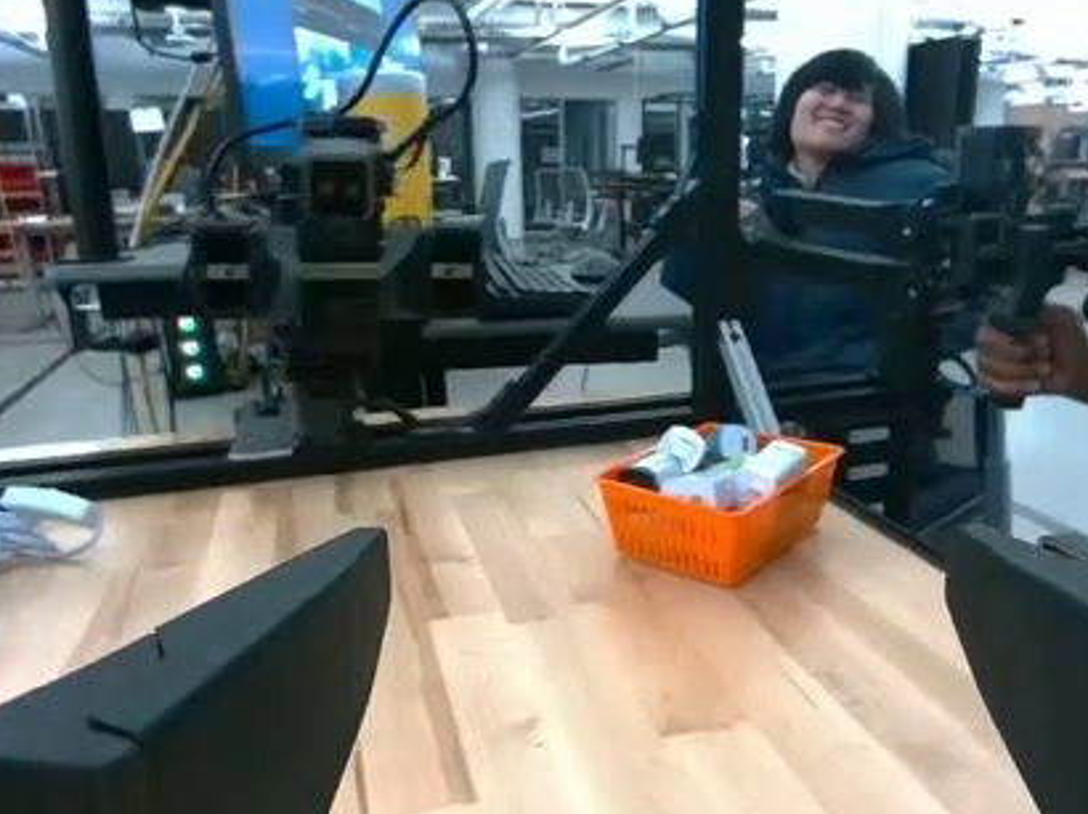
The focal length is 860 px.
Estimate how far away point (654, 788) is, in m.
0.359
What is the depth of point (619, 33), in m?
4.165
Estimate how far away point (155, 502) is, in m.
0.675
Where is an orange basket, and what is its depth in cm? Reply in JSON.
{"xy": [699, 542], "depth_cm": 52.4}
